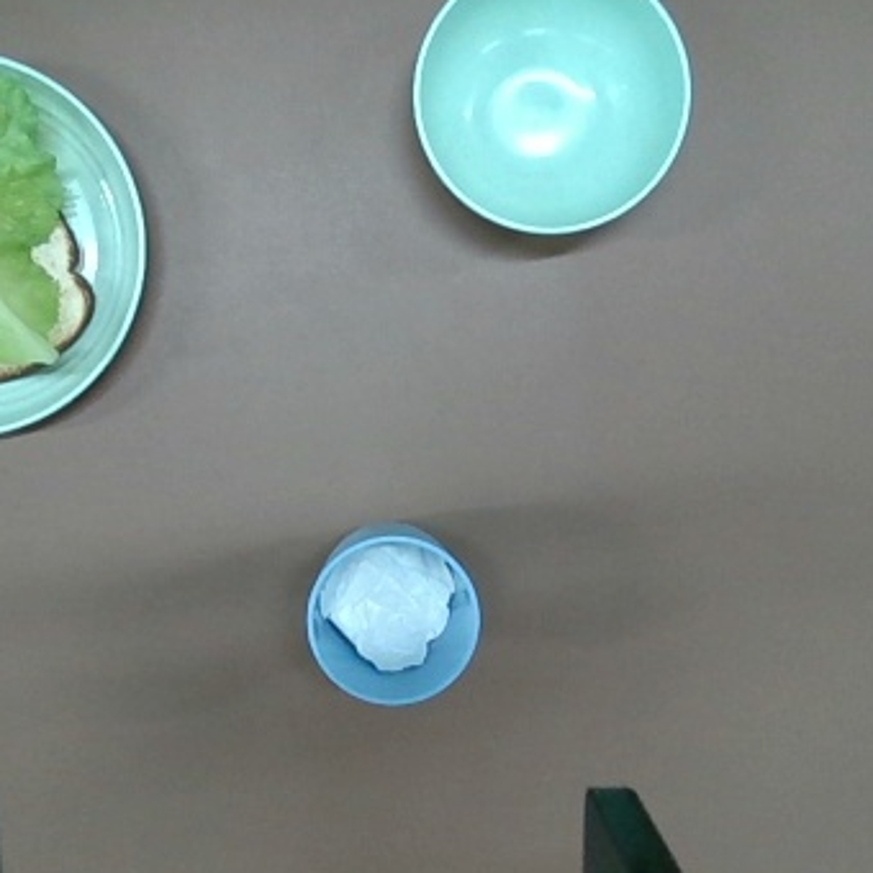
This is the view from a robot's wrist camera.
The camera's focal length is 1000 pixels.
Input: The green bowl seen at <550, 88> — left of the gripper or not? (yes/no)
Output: No.
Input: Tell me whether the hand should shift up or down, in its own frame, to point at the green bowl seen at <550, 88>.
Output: Up.
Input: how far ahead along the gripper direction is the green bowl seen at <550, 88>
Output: 0.378 meters.
